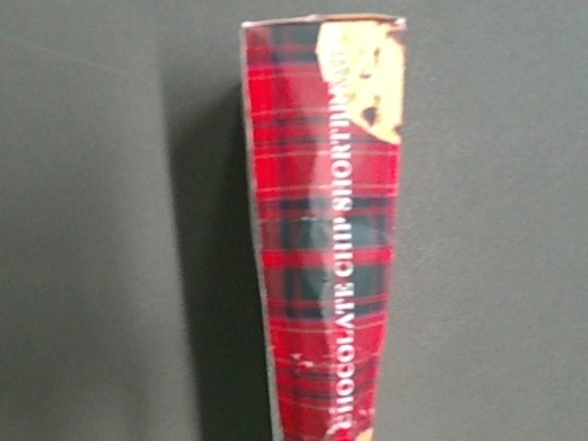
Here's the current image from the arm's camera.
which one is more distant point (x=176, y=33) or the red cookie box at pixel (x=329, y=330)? I think point (x=176, y=33).
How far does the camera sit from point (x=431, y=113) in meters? That's 0.246 meters.
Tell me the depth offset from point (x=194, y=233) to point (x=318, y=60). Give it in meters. Roughly -0.085 meters.
